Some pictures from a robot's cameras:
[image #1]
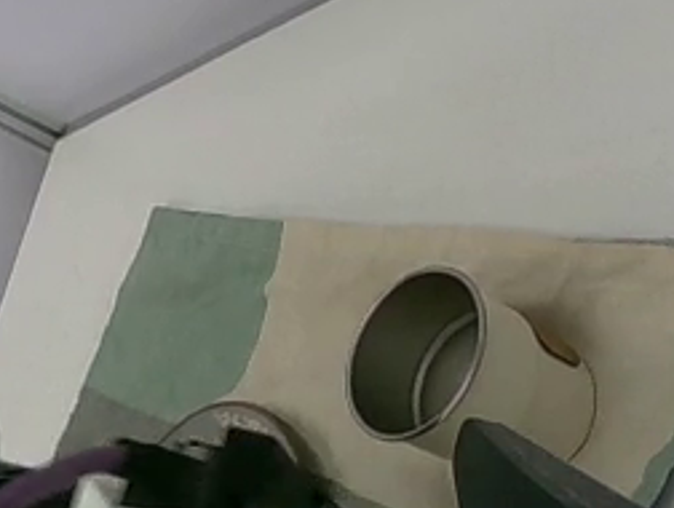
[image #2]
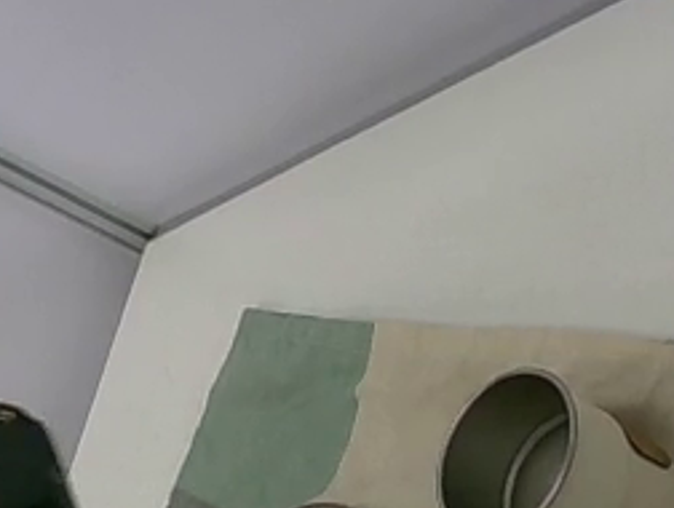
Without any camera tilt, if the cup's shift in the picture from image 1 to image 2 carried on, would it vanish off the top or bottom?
Bottom
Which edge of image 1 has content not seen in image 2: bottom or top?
Bottom
